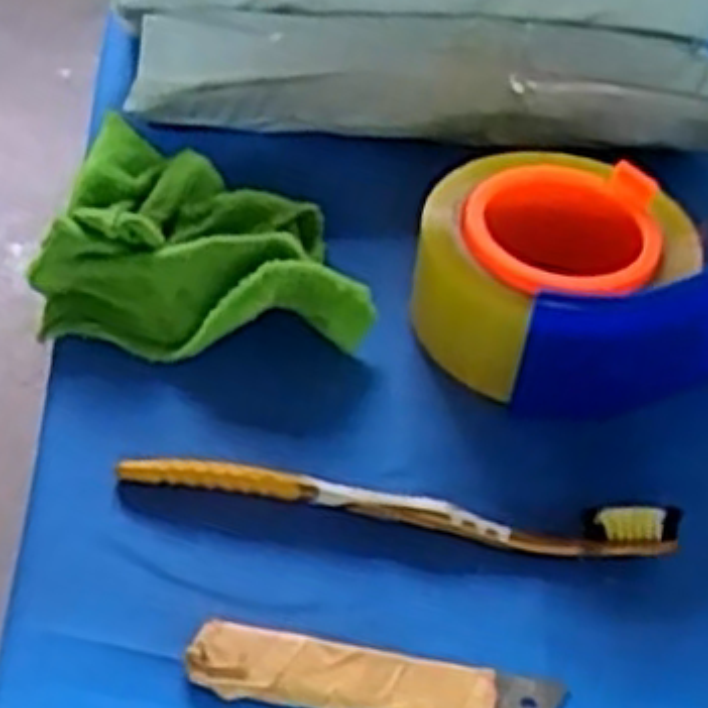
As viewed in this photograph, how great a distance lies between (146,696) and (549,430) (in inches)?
6.91

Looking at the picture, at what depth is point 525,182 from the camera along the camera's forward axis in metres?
0.489

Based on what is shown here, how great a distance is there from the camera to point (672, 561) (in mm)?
414

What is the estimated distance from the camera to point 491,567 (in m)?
0.415

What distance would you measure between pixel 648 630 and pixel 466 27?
11.20 inches

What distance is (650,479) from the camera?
44.0 cm

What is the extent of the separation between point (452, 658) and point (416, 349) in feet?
0.431

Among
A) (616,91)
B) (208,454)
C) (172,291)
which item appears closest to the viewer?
(208,454)

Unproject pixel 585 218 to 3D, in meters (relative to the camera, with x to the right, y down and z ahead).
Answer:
(0.089, -0.052, 0.475)

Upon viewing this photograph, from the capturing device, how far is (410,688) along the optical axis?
14.76 inches

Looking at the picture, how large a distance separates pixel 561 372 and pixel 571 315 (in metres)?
0.029

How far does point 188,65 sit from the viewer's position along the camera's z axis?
1.729 ft

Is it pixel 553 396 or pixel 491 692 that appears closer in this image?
pixel 491 692

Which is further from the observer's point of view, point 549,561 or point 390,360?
point 390,360

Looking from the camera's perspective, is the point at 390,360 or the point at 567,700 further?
the point at 390,360

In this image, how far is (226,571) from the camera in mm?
403

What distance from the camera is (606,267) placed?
1.456 ft

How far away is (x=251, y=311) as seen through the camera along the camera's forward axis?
457 millimetres

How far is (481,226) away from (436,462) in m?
0.089

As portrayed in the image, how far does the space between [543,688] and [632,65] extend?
0.296 meters

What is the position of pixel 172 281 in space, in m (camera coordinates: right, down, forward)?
(-0.069, -0.028, 0.470)

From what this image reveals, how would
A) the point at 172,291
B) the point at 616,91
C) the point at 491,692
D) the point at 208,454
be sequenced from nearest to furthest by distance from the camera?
the point at 491,692
the point at 208,454
the point at 172,291
the point at 616,91

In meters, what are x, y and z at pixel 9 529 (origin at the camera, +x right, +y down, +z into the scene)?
(-0.326, 0.165, 1.179)
